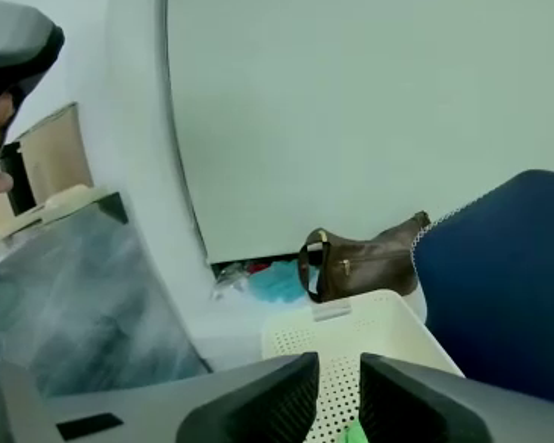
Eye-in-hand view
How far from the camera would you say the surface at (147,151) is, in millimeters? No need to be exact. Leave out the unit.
530
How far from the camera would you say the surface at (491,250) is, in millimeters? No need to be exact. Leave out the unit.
226
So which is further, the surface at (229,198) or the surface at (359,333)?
surface at (229,198)
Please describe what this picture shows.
The picture shows a view past dark gripper jaws toward a white perforated basket, with a brown bag behind it, a dark blue object on the right, and a pale panel in the background.
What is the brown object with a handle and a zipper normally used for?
It is a bag, normally used for carrying personal belongings.
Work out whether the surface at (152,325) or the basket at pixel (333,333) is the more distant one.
surface at (152,325)
